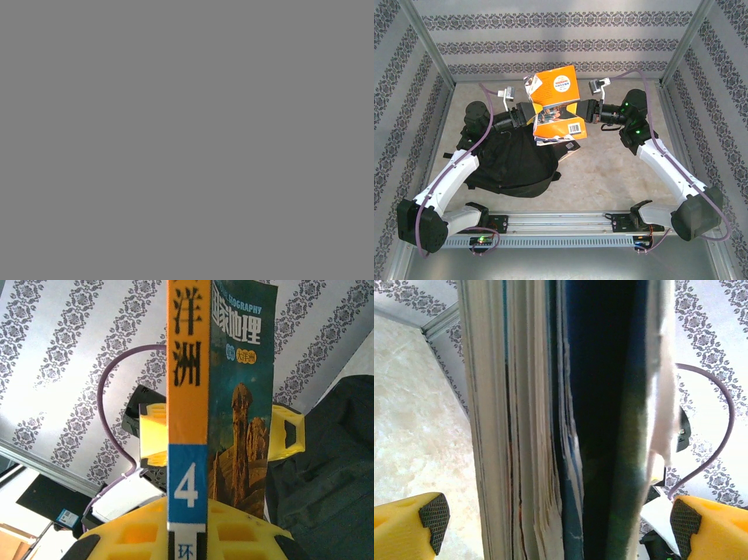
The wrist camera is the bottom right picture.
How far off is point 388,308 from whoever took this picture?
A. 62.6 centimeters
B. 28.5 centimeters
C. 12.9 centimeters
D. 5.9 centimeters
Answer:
A. 62.6 centimeters
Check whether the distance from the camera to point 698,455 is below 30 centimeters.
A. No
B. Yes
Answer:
A. No
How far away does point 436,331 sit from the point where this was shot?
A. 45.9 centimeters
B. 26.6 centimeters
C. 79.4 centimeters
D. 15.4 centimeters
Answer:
C. 79.4 centimeters
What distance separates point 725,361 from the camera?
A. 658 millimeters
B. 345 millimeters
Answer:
A. 658 millimeters
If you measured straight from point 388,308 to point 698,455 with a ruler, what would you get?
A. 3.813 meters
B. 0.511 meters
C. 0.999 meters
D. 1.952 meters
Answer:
C. 0.999 meters
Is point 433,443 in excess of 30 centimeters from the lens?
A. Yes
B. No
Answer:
A. Yes
